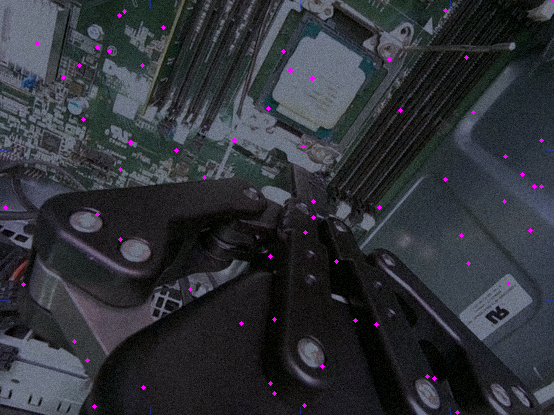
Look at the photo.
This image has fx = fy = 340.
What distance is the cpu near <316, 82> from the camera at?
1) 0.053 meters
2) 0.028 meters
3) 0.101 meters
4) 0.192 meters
4
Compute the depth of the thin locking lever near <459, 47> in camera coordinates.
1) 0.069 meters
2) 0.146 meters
2
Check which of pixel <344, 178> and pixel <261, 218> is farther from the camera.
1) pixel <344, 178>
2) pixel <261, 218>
1
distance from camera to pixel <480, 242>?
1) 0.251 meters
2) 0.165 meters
2
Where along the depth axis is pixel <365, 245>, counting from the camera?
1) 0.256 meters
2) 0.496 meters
1
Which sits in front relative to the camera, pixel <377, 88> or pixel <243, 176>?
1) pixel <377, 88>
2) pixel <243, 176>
1
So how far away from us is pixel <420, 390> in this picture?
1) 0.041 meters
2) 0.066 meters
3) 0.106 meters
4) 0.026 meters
2
